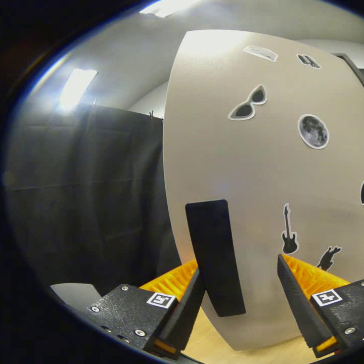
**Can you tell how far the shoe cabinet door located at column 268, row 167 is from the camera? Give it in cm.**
13.0 centimetres

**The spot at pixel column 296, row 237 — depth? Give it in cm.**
11.9 centimetres

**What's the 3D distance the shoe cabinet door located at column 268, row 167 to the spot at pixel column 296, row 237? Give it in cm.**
8.3 centimetres

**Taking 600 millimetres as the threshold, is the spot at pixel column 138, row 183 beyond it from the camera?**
Yes

